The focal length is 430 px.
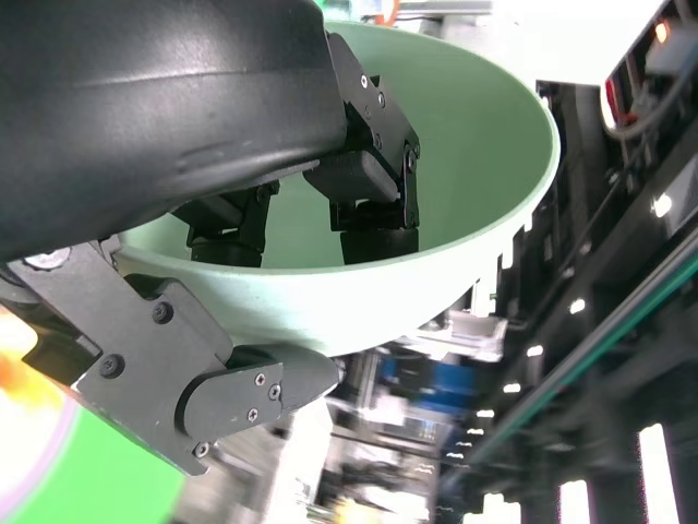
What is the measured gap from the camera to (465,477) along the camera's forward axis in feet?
22.760

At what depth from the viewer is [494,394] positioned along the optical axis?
6.935m

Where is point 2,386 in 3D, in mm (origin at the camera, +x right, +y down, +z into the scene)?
(-297, 104, 353)

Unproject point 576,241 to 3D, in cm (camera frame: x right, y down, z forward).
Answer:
(293.4, -29.0, 567.1)

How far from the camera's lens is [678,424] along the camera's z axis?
3.841 metres

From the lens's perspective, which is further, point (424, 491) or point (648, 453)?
point (424, 491)

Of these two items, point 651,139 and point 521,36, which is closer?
point 521,36

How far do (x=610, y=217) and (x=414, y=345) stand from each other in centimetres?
366.2

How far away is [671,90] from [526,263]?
9.322 ft

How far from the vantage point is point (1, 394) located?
0.353 metres

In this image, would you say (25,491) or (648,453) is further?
(648,453)

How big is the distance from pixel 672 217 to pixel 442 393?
4245 millimetres

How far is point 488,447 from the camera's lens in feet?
22.439

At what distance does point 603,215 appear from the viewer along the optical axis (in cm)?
522.6

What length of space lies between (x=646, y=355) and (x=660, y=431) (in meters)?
0.737

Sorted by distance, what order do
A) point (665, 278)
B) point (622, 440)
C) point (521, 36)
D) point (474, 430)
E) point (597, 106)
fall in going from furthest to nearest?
point (474, 430) → point (597, 106) → point (622, 440) → point (665, 278) → point (521, 36)

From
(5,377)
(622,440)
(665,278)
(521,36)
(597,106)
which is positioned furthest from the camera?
(597,106)

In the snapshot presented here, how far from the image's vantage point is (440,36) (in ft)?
4.315

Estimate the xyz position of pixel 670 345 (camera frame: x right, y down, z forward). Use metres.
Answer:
(3.012, 0.788, 4.049)

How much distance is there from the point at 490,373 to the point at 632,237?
10.808ft

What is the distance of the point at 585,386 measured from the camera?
5.281 metres

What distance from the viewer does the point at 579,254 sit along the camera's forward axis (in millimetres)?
5551

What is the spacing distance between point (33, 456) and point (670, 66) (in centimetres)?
579.3
